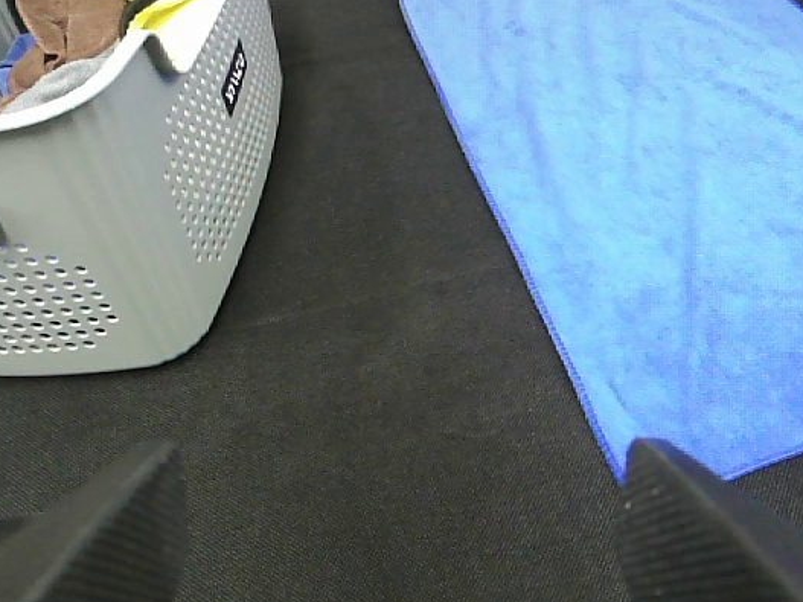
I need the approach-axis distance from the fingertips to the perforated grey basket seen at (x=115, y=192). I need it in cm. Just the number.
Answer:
22.5
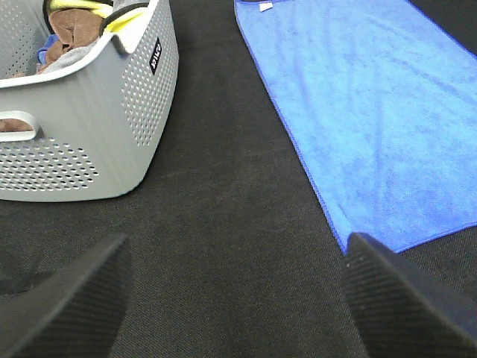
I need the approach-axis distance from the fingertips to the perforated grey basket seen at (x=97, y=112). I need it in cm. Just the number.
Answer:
22.5
